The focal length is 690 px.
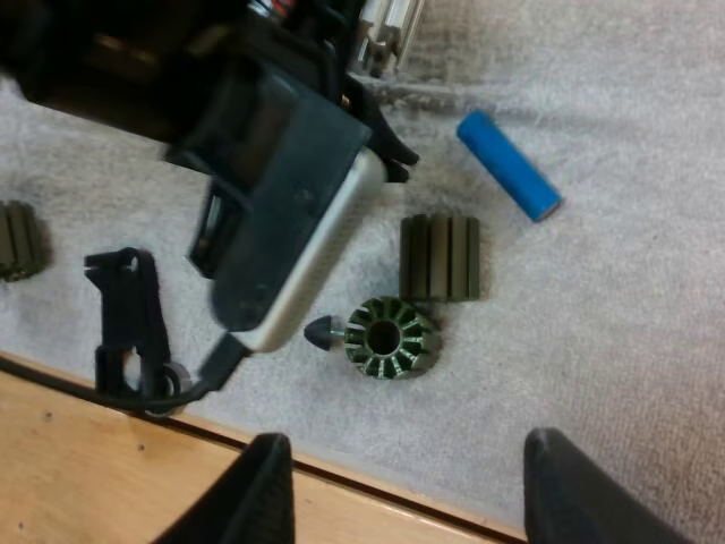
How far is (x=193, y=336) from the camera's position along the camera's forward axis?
40.6cm

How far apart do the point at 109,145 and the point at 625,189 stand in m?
0.310

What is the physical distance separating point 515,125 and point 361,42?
97mm

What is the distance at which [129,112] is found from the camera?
0.765ft

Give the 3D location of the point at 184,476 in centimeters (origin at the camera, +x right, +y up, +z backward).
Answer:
(-10.6, -11.0, -39.5)

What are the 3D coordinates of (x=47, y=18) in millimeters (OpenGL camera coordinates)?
(-92, 75, -198)

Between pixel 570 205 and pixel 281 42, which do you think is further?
pixel 570 205

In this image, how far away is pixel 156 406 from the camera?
39.5 cm

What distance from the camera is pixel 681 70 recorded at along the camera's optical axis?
0.339 m

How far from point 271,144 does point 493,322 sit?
16.9 centimetres

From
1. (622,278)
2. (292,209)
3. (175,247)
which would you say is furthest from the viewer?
(175,247)

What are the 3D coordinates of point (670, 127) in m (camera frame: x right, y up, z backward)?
(0.145, 0.075, -0.337)

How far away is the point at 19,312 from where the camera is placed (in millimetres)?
445

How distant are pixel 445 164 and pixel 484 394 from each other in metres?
0.124

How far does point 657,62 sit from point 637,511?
1.040 ft

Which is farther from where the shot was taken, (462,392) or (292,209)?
(462,392)

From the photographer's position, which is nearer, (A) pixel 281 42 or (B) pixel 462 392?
(A) pixel 281 42

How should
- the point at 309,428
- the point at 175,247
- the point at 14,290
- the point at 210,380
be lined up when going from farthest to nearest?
the point at 14,290
the point at 175,247
the point at 309,428
the point at 210,380

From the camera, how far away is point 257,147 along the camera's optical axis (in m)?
0.235

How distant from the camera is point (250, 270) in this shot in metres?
0.230

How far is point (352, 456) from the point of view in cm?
36.7

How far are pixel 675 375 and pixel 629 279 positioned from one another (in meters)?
0.049

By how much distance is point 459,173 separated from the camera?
0.368m
